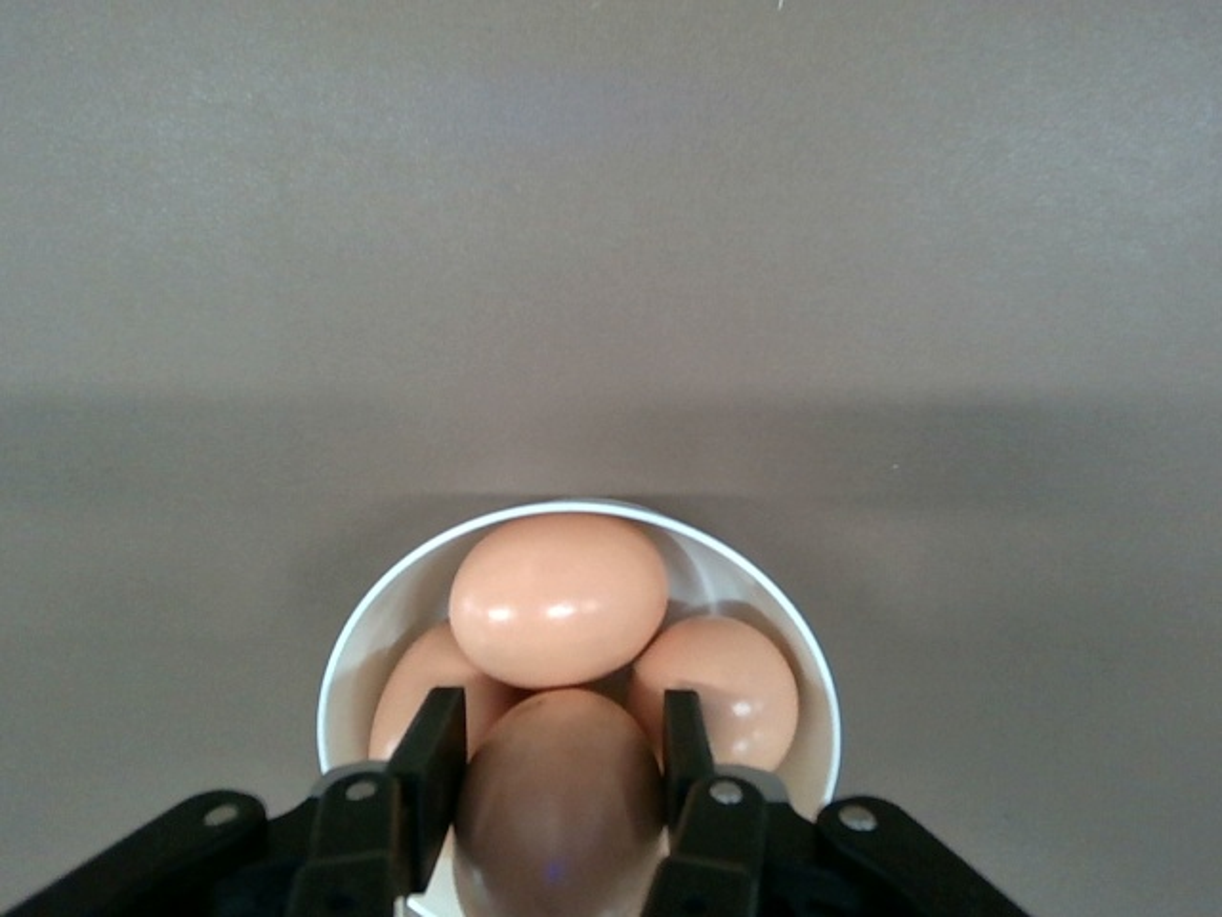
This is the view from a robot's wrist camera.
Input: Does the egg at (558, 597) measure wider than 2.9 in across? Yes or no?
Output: no
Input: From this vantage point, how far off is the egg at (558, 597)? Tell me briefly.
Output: Estimated at 6.2 in.
